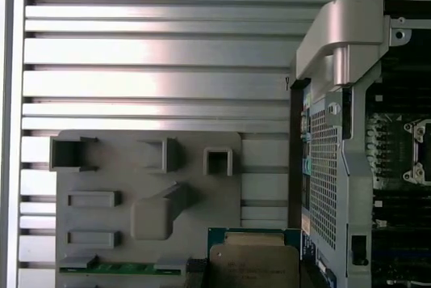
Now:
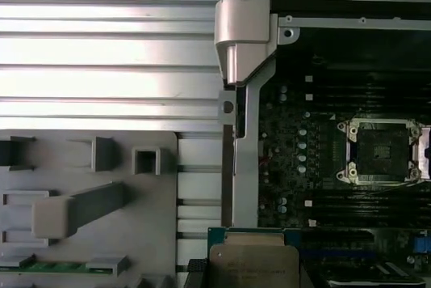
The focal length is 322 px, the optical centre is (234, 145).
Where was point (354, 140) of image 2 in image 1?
[421, 141]
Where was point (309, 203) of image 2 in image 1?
[379, 203]
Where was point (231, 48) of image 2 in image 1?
[340, 50]
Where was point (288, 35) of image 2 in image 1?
[399, 36]
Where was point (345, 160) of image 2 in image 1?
[412, 161]
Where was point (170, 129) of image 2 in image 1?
[233, 129]
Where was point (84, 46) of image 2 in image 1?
[146, 46]
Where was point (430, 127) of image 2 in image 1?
out of view
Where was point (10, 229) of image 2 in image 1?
[74, 230]
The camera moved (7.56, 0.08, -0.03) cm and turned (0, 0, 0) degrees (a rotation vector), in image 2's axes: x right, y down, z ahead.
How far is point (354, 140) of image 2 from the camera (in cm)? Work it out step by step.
Same point in image 1: (421, 141)
Lens distortion: small
Without the rotation = (421, 141) rotated by (0, 0, 0) degrees = (421, 141)
Parallax in x = 421 - 354 = 67 px
Pixels from centre = 421 - 234 = 187 px
Depth = (focal length * move right - pixels from centre * move ahead) / parallax = (322 * 7.56 - 187 * (-0.03)) / 67 = (2434.32 - (-5.61)) / 67 = 2439.93 / 67 = 36.4 cm
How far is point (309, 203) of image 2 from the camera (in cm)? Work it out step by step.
Same point in image 1: (379, 203)
Lens distortion: small
Without the rotation = (379, 203) rotated by (0, 0, 0) degrees = (379, 203)
Parallax in x = 379 - 309 = 70 px
Pixels from centre = 379 - 234 = 145 px
Depth = (focal length * move right - pixels from centre * move ahead) / parallax = (322 * 7.56 - 145 * (-0.03)) / 70 = (2434.32 - (-4.35)) / 70 = 2438.67 / 70 = 34.8 cm
